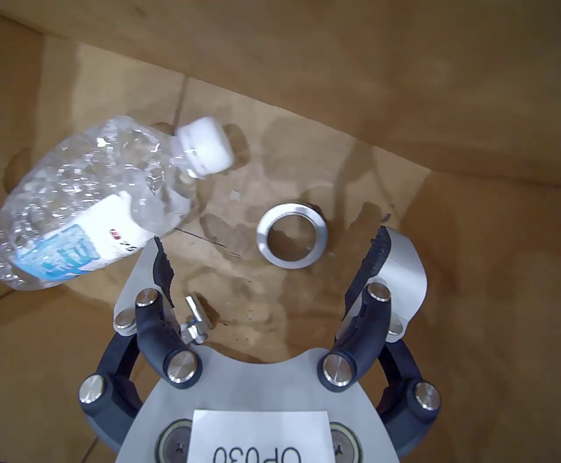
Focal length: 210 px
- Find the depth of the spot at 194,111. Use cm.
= 49.2
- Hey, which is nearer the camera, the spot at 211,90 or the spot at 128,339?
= spot at 128,339
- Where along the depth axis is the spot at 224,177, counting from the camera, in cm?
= 52.6
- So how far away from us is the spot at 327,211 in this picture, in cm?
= 52.6
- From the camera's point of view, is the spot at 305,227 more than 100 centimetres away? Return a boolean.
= False
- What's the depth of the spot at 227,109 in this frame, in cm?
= 48.3
